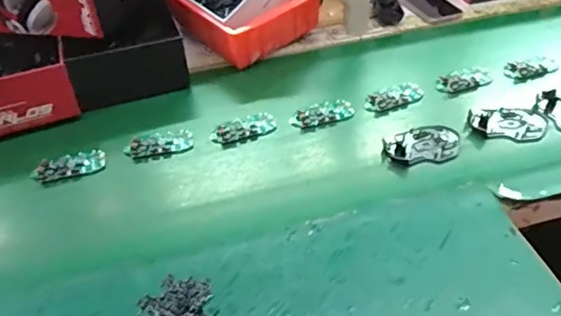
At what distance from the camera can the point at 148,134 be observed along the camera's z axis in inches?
30.96

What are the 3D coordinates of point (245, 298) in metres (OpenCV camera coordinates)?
(-0.039, 0.156, 0.562)

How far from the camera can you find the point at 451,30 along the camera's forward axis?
0.986 metres

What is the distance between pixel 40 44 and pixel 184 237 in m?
0.495

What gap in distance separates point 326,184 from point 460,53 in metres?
0.416

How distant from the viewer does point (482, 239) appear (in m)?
0.604

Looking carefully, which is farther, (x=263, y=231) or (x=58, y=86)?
(x=58, y=86)

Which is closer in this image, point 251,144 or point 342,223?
point 342,223

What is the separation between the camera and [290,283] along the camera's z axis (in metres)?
0.575

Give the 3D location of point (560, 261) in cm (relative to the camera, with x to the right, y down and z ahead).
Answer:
(45.5, 16.8, 81.3)

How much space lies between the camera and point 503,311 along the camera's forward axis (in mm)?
536

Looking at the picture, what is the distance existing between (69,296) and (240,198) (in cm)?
23.8

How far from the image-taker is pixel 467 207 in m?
0.637

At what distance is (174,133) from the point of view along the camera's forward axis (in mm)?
780

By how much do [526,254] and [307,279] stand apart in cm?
25.9

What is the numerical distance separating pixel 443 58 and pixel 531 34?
178 millimetres

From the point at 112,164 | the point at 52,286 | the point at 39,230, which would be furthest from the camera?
the point at 112,164

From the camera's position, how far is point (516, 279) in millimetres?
565

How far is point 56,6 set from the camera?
0.806 meters

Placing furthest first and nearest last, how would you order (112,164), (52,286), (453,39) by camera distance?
(453,39)
(112,164)
(52,286)

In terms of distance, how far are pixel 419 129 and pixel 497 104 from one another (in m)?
0.143

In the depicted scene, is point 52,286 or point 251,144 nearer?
point 52,286

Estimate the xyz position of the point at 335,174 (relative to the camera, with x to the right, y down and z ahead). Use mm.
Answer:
(77, 24, 717)
